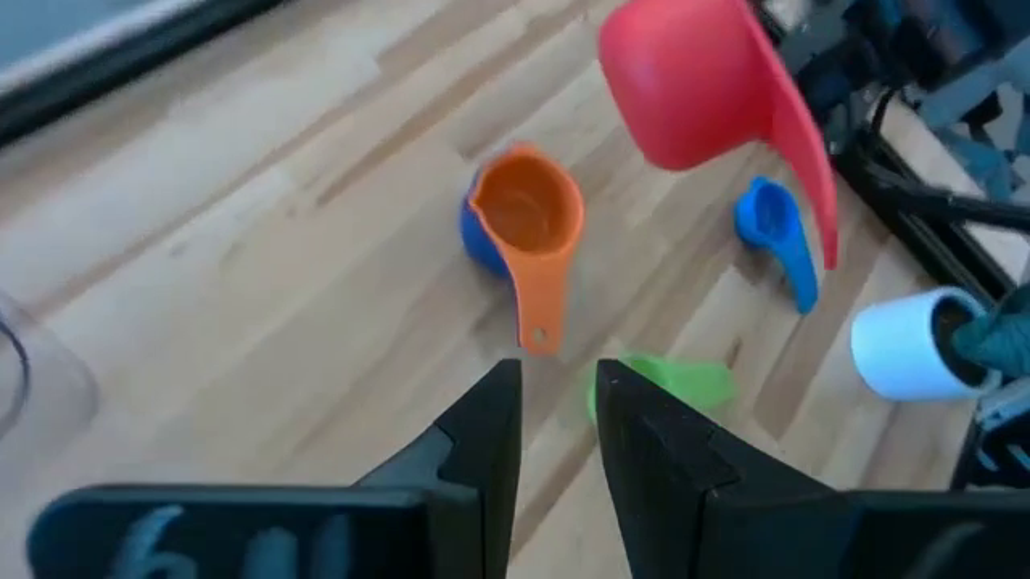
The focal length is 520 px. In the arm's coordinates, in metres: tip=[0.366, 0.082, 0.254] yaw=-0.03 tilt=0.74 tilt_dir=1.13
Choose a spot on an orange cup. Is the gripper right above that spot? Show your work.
Orange cup: pixel (523, 211)
Where the gripper would land: (400, 442)
Error right in the image ≈ 0.079 m
Error up in the image ≈ 0.172 m
Image right, in the arm's axes = (cos(yaw), sin(yaw)) = (cos(-0.03), sin(-0.03)) = (1.000, -0.030)
Image up, in the arm's axes = (-sin(yaw), cos(yaw)) = (0.030, 1.000)
Move = error right × image right + error up × image up = 0.079 × (1.000, -0.030) + 0.172 × (0.030, 1.000) = (0.084, 0.170) m
New position = tip + move = (0.366, 0.082) + (0.084, 0.170) = (0.450, 0.252) m
Distance to move = √(0.084² + 0.170²) = 0.190 m
Lined up (within 0.02 m)? 0.190 ≥ 0.02, so no
